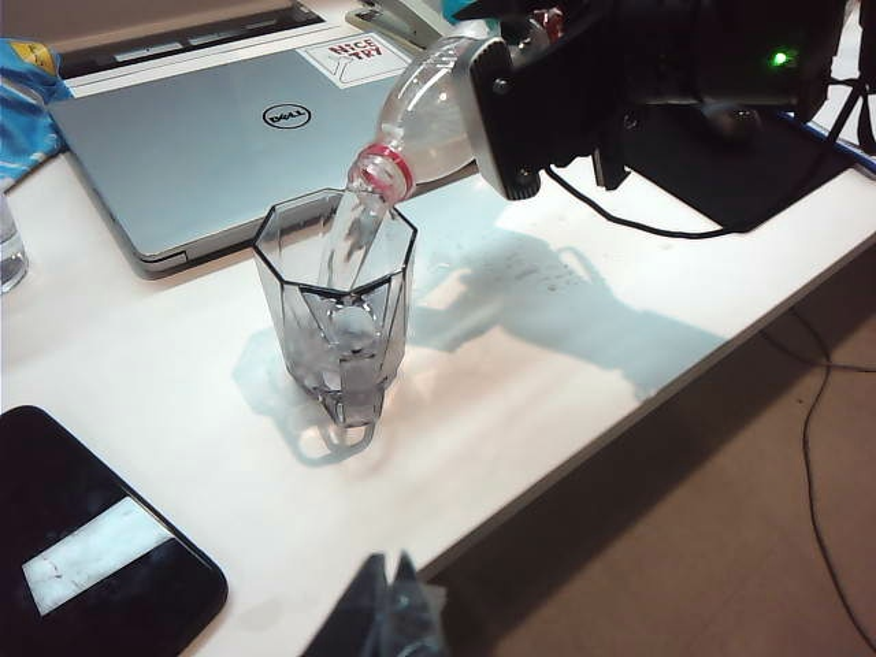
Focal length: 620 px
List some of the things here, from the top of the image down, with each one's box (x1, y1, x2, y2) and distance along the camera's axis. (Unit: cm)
grey Dell laptop: [51, 36, 407, 275], 46.6 cm
blue plastic bag: [0, 38, 71, 192], 50.6 cm
black computer mouse: [695, 103, 762, 145], 57.7 cm
black mouse pad: [624, 107, 853, 233], 54.3 cm
clear drinking glass: [253, 189, 416, 427], 28.3 cm
clear drinking glass: [0, 192, 29, 293], 39.7 cm
black smartphone: [0, 407, 227, 657], 28.2 cm

